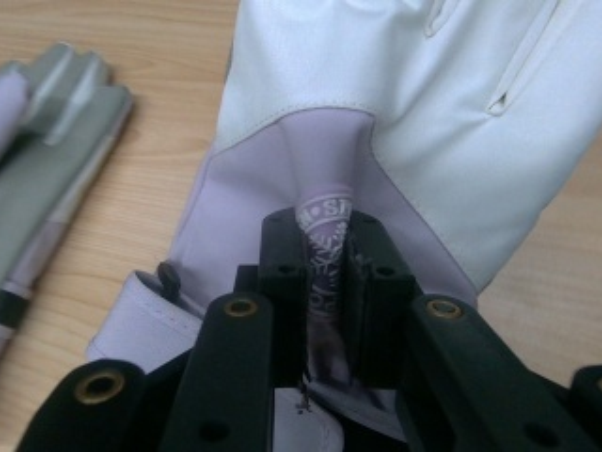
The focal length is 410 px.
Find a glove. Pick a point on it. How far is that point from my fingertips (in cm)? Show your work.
Where the fingertips would meet: pixel (310, 249), depth: about 11.2 cm
Glove: pixel (414, 110), depth: about 11.7 cm
Ahead = object depth - fingertip depth = 11.7 - 11.2 = 0.5 cm
Right of the fingertips: about 3.0 cm
Down from the fingertips: about -3.9 cm
Straight-line distance = sqrt(ahead^2 + right^2 + down^2) = sqrt(0.5^2 + 3.0^2 + (-3.9)^2) = 4.9 cm
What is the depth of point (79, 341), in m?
0.206
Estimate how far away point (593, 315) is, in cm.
18.1
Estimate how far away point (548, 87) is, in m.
0.114
